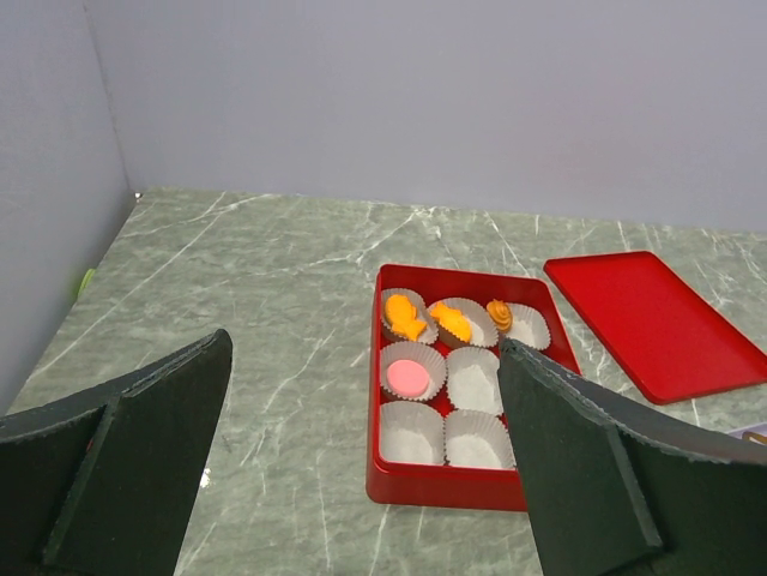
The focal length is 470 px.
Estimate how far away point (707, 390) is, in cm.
52.8
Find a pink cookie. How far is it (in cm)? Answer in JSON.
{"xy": [405, 375], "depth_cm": 49.0}
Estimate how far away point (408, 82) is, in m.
0.64
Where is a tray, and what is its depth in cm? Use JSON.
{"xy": [672, 342], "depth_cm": 58.7}
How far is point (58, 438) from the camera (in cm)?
7.1
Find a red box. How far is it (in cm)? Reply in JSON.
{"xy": [392, 483], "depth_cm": 37.0}
